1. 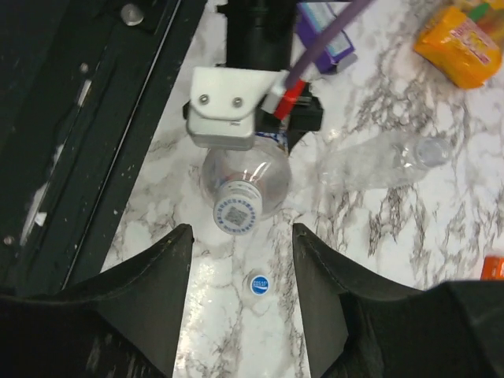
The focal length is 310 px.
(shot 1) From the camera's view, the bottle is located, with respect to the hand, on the right.
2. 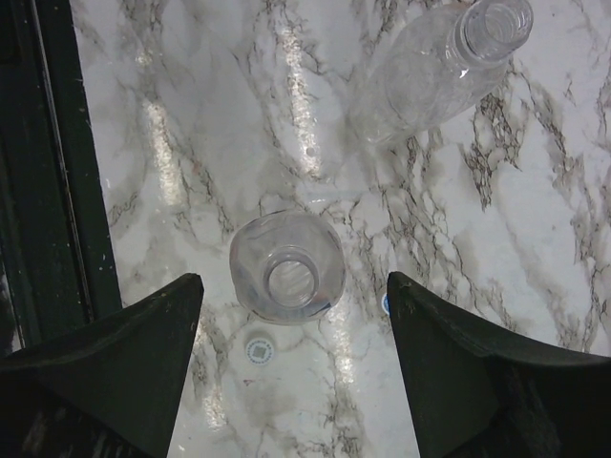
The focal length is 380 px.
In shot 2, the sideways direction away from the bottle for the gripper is left.
